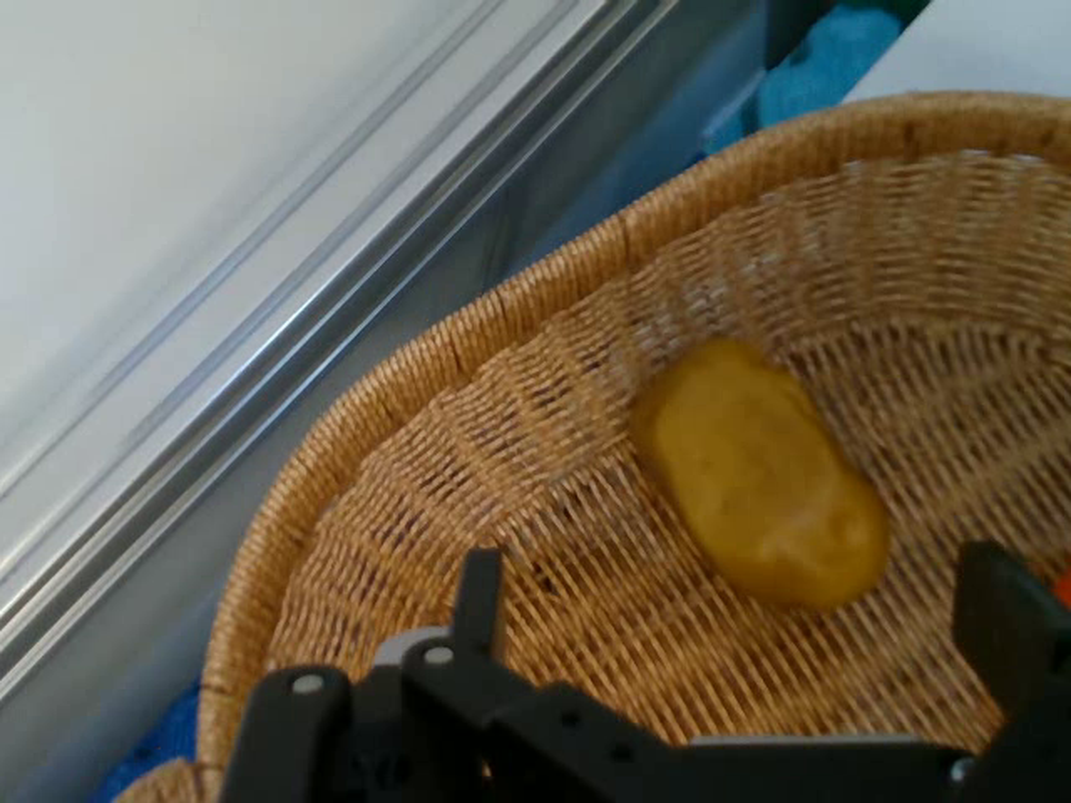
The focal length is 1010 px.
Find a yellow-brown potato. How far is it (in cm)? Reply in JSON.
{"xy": [760, 475], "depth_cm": 31.2}
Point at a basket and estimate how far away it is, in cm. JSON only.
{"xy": [501, 327], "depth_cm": 31.8}
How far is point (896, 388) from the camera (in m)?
0.350
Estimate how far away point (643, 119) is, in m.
0.738
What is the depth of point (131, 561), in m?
0.450
